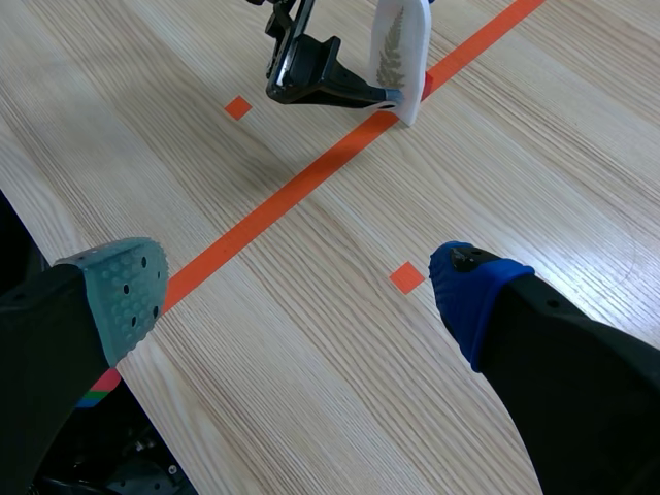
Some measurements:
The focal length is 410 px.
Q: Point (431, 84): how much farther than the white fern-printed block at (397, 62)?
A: Approx. 6.8 cm.
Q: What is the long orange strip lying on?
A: It is on the light wood-grain surface.
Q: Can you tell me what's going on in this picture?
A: A gripper with a teal pad on one finger and a blue wrap on the other hovers over a pale wood-grain surface marked with orange tape, while another black gripper holds a white object with a fern print near the top.
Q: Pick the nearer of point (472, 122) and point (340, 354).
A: Point (340, 354).
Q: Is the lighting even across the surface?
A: No, there is a bright glare on the right side of the surface.
